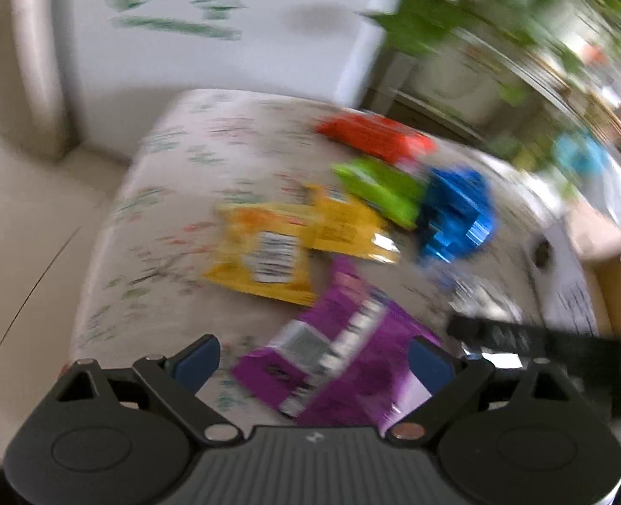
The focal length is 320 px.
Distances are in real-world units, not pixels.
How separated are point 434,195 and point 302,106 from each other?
0.202 m

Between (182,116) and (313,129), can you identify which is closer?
(182,116)

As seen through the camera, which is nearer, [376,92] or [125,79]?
[125,79]

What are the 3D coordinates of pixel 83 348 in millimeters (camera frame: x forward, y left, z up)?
(146, 134, -55)

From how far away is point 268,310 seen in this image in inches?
7.54

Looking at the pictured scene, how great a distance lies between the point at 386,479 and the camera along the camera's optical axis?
0.146 feet

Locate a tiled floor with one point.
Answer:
(28, 215)

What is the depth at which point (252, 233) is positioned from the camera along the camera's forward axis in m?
0.200

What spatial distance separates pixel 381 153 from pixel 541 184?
386 millimetres

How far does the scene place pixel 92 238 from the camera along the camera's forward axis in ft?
1.558

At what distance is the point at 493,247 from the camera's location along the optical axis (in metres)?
0.295

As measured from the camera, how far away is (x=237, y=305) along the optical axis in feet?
0.617

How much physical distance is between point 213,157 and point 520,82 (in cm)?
37.5

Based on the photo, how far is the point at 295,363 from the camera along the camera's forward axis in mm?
155

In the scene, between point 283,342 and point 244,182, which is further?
point 244,182

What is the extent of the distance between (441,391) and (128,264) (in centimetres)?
19.1

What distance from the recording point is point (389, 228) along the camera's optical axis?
26.1 centimetres

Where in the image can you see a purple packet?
(340, 353)

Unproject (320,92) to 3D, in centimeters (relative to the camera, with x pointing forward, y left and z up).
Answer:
(35.0, -1.2, 19.3)
